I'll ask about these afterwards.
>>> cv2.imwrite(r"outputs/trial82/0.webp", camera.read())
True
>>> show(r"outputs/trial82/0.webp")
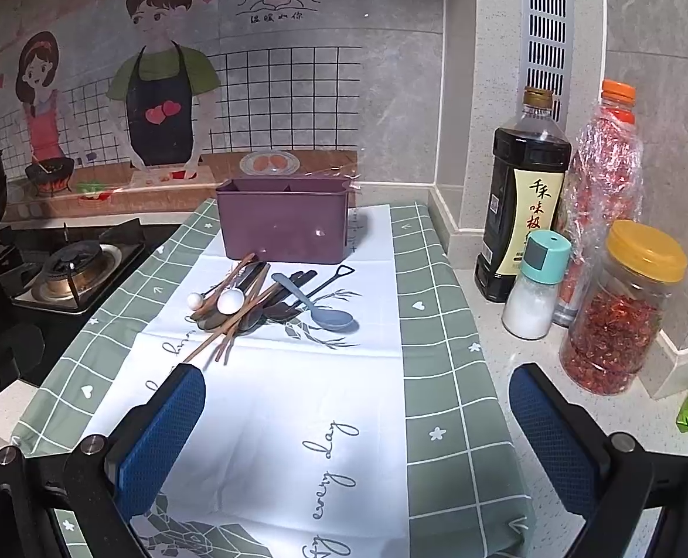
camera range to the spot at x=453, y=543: 0.18 m.
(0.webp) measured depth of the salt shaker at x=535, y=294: 0.35 m.
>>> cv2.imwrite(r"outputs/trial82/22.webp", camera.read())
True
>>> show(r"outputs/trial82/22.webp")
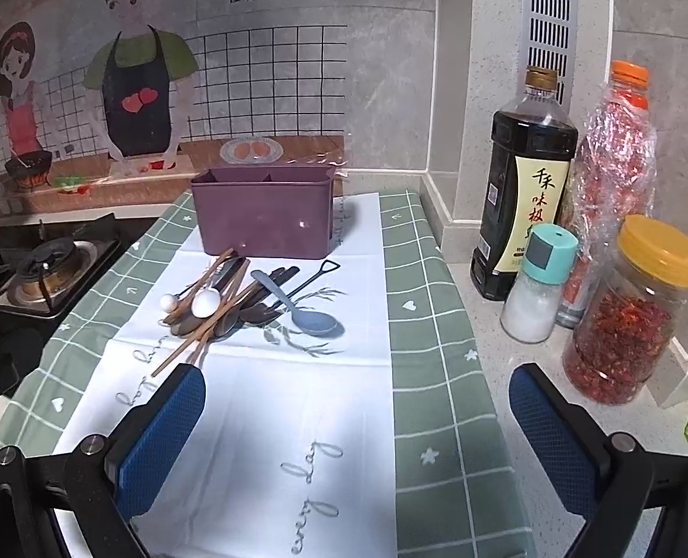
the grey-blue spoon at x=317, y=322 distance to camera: 0.37 m.
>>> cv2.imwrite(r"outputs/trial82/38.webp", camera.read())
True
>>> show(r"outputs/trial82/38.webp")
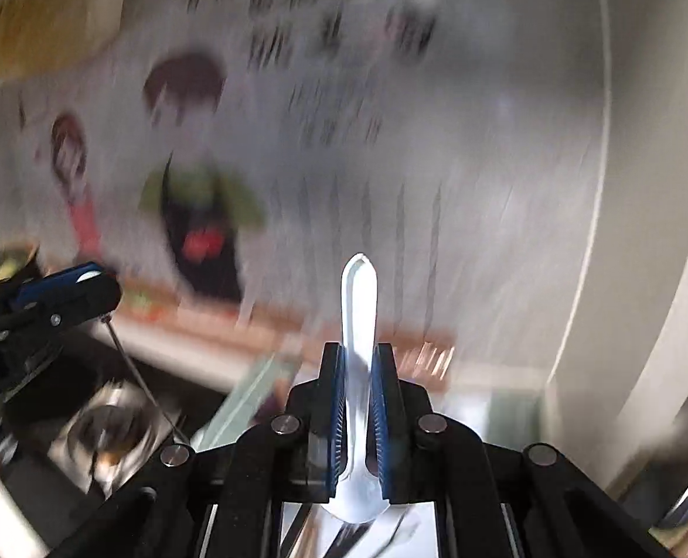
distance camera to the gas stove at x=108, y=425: 0.43 m.
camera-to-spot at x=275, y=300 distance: 0.54 m.
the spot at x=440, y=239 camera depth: 0.41 m.
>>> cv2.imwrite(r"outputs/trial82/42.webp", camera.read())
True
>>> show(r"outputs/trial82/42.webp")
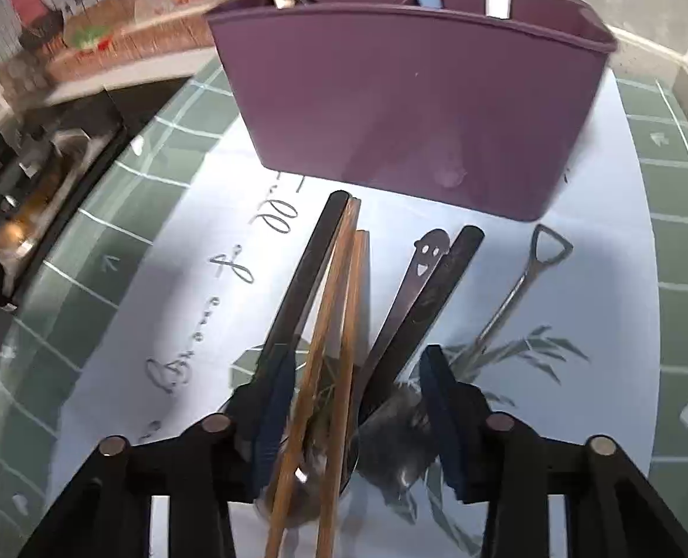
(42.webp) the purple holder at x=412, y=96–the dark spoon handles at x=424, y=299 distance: 0.09 m.
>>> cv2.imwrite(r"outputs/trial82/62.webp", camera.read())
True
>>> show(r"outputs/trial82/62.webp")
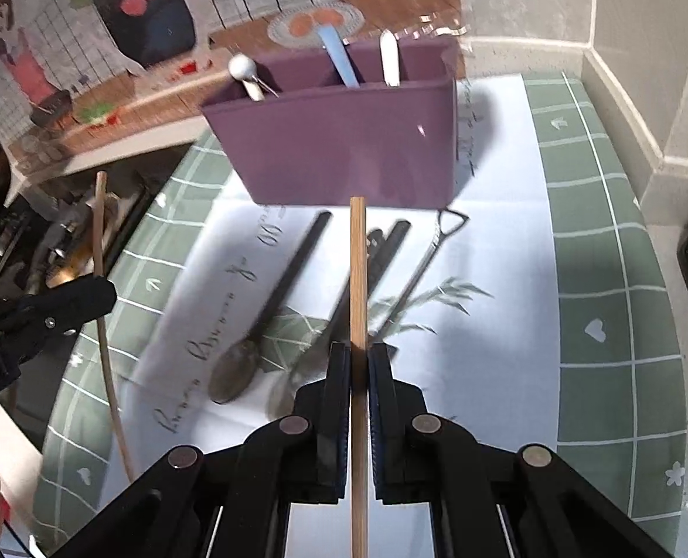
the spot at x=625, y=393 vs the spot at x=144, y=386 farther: The spot at x=144, y=386.
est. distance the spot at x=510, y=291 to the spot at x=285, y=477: 0.19 m.
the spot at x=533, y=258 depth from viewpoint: 0.22 m.
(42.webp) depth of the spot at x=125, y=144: 0.27 m.
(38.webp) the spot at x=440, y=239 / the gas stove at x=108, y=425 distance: 0.54 m.
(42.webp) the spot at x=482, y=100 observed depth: 0.13 m.
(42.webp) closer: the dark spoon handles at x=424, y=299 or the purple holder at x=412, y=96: The purple holder.
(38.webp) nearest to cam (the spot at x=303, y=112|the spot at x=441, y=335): The spot at x=303, y=112.
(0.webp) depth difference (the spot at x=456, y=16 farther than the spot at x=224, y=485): 0.18 m.
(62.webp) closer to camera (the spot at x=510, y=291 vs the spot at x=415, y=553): The spot at x=415, y=553.
